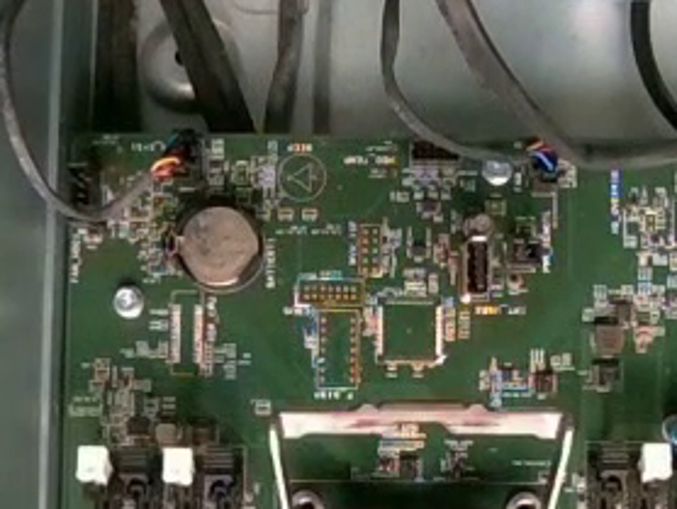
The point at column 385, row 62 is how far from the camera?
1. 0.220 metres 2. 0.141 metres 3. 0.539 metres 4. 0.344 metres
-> 1. 0.220 metres
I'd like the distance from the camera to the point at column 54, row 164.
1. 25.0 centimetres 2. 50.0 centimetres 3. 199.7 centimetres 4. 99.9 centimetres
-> 1. 25.0 centimetres
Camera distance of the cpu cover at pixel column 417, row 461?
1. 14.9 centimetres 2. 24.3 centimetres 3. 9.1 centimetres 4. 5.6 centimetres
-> 2. 24.3 centimetres
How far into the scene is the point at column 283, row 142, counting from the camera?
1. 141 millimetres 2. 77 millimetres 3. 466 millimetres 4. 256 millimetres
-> 4. 256 millimetres
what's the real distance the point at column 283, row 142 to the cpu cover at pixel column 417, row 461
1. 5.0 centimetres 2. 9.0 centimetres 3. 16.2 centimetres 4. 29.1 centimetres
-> 2. 9.0 centimetres
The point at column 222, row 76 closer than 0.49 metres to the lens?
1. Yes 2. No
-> 1. Yes
